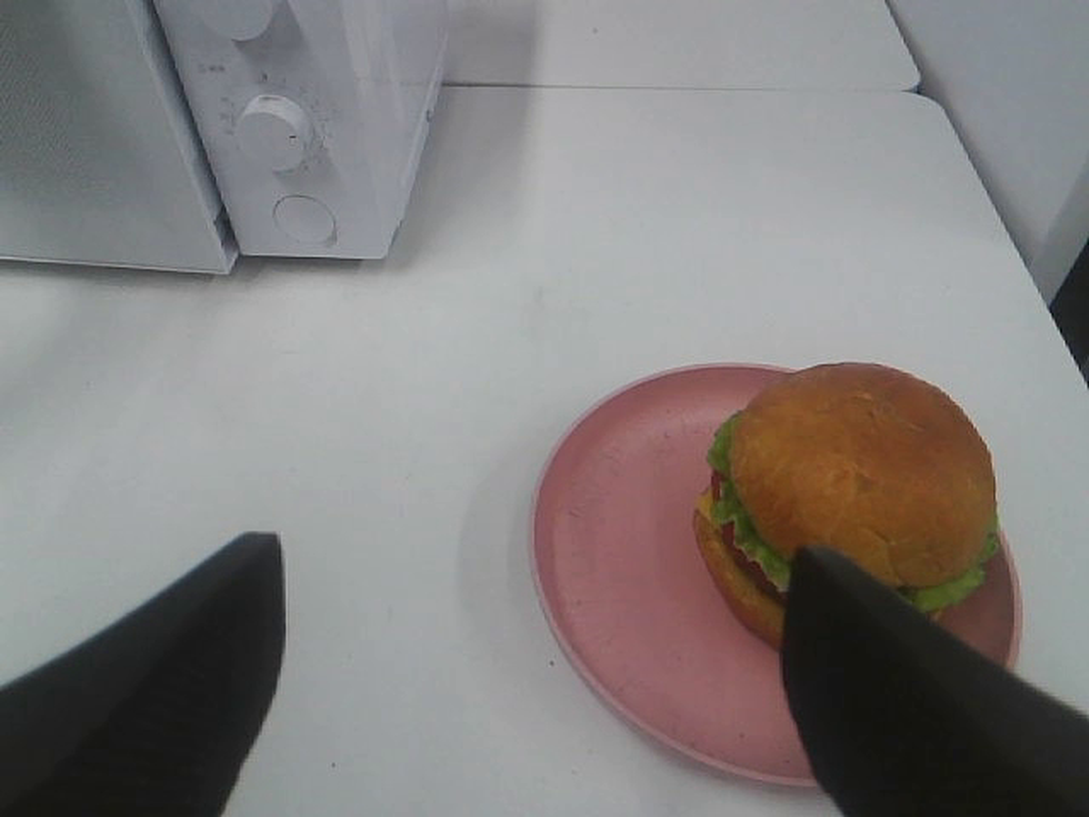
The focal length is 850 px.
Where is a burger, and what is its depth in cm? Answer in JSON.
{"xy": [853, 458], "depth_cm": 29.8}
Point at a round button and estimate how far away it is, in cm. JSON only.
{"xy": [300, 217], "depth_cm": 50.8}
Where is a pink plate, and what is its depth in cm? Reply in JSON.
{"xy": [640, 620], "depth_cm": 35.8}
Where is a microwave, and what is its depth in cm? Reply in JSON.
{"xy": [182, 135], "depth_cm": 46.9}
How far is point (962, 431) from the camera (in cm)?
30.4
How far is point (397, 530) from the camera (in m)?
0.42
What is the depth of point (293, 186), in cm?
49.2
